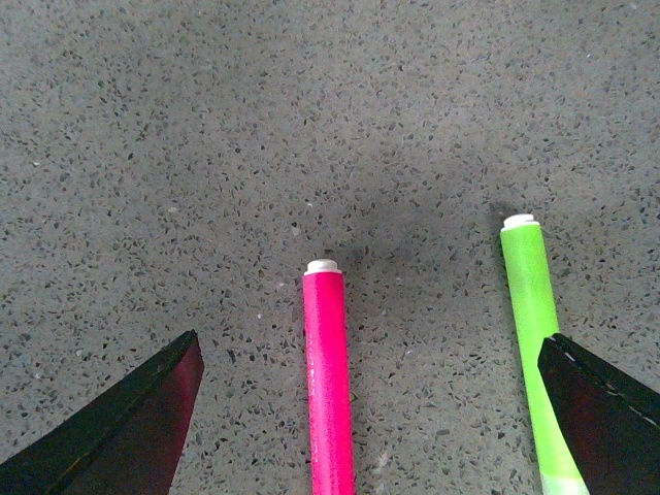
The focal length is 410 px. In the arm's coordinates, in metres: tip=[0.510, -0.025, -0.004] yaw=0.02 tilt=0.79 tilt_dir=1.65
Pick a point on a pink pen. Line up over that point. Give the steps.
Pink pen: pixel (322, 281)
Going straight down, the gripper lands at: (359, 351)
Offset right in the picture ≈ -0.013 m
Offset up in the picture ≈ 0.025 m
Picture right, in the arm's axes = (cos(yaw), sin(yaw)) = (cos(0.02), sin(0.02)) = (1.000, 0.020)
Picture up, in the arm's axes = (-sin(yaw), cos(yaw)) = (-0.020, 1.000)
Move = offset right * picture right + offset up * picture up = -0.013 * (1.000, 0.020) + 0.025 * (-0.020, 1.000) = (-0.013, 0.025) m
Target = tip + move = (0.510, -0.025) + (-0.013, 0.025) = (0.497, 0.000) m
Length of the move = sqrt((-0.013)^2 + 0.025^2) = 0.028 m
Lined up already (within 0.02 m)? 0.028 >= 0.02, so no
